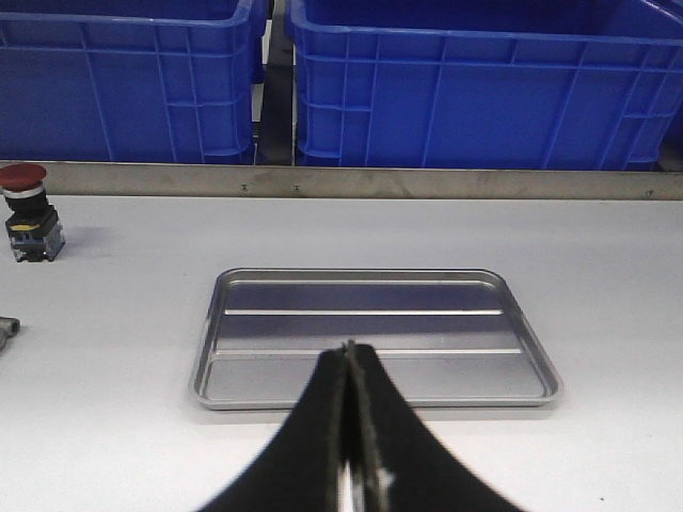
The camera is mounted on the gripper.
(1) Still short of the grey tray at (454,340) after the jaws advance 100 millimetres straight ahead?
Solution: Yes.
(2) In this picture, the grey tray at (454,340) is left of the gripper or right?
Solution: Confirmed: right.
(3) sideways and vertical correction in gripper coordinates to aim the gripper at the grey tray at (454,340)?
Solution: Move the gripper 79 millimetres right and 129 millimetres down.
